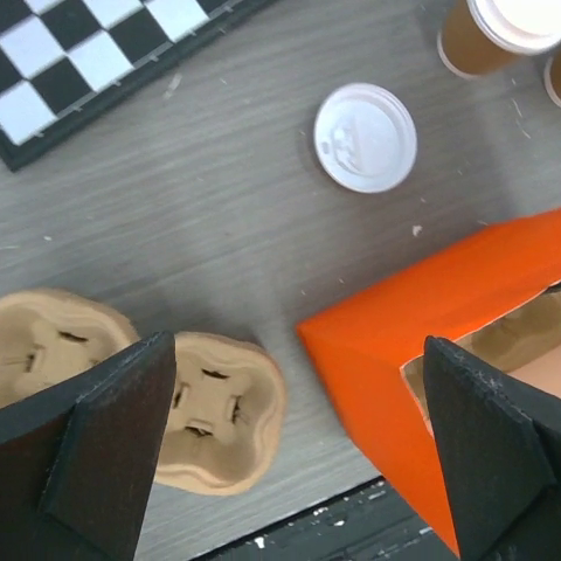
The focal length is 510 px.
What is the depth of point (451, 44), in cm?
43.1
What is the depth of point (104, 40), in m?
0.389
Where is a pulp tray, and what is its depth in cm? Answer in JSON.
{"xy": [516, 337], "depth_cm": 42.4}
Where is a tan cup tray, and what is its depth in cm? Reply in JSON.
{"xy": [205, 449], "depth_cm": 37.2}
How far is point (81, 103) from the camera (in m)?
0.387
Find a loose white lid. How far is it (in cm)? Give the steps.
Pixel: (365, 136)
Opposite edges: (365, 83), (365, 193)
Apparent span = 193 − 83 = 110 px
Real span ≈ 9.4 cm
Distance = focal length × real span / apparent span = 510 × 9.4 / 110 = 43.6 cm
